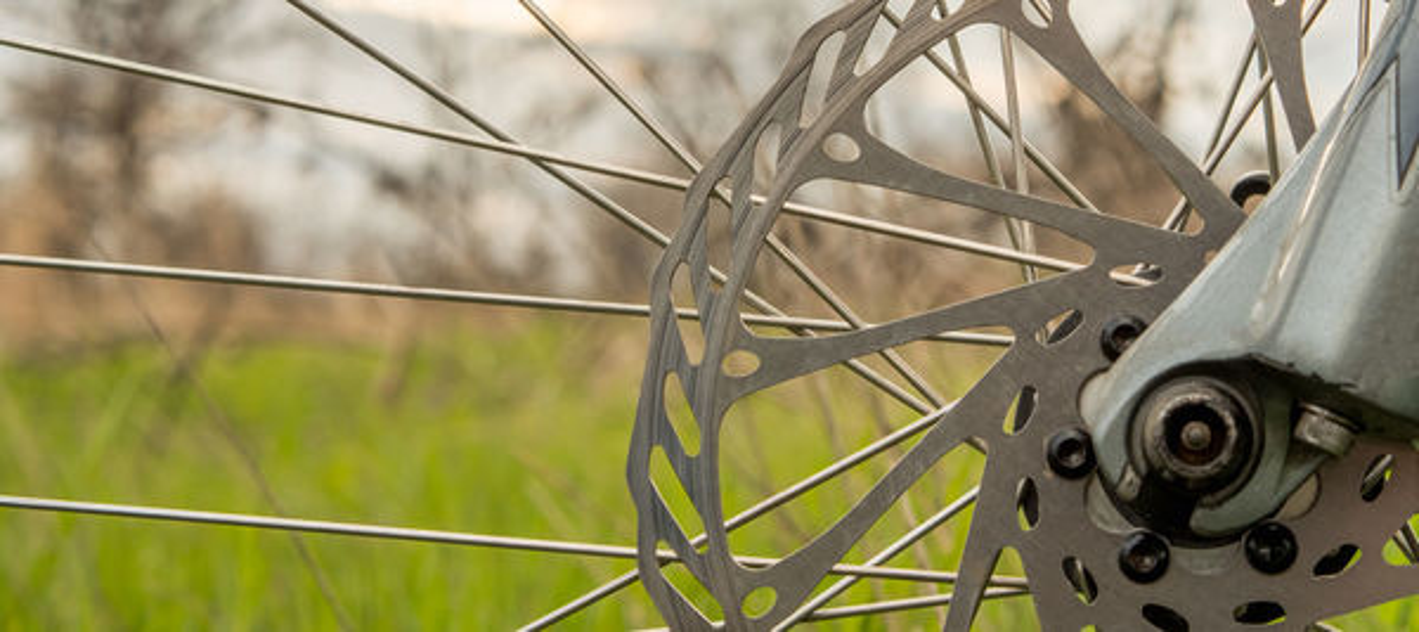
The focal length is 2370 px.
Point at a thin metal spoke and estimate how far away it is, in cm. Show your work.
Location: (1015, 150)
Edge pixels: (1006, 29), (1027, 280)
Size in the image = √((1027 − 1006)² + (280 − 29)²) = 252 px
Physical size ≈ 4.6 cm
Distance = focal length × physical size ÷ size in the image = 2370 × 4.6 ÷ 252 = 43.3 cm
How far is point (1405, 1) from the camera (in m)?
0.364
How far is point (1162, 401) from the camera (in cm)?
36.3
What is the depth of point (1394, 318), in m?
0.352
